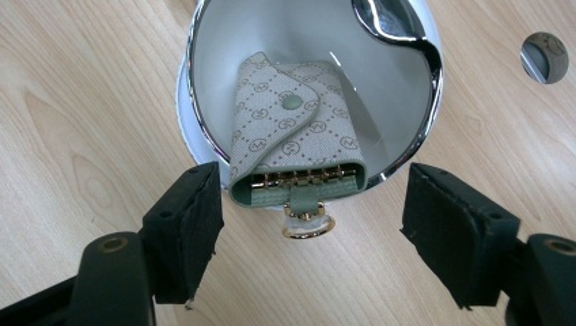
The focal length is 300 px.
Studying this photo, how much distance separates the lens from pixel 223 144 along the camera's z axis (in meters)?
0.157

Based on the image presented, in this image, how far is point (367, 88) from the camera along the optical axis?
17.2 centimetres

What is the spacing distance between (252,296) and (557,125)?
309 millimetres

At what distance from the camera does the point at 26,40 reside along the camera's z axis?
213 mm

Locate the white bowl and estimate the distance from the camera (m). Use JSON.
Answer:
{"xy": [401, 87], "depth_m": 0.153}

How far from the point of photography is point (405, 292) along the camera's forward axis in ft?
0.777

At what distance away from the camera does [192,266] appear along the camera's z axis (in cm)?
7.2

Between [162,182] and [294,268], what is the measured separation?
119 mm

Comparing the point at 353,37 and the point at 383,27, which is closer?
the point at 383,27

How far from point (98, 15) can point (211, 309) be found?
0.236 meters

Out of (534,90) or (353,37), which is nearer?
(353,37)

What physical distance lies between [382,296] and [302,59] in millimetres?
191

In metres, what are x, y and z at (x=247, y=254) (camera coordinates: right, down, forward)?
(-0.030, 0.070, 0.223)

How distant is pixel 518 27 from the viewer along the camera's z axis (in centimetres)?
27.1

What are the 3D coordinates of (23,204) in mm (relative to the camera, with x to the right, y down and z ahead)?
(-185, 29, 205)

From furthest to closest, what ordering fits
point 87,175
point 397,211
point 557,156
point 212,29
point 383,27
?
point 557,156
point 397,211
point 87,175
point 212,29
point 383,27

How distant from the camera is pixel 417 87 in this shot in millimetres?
144

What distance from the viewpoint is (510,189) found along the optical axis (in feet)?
0.842
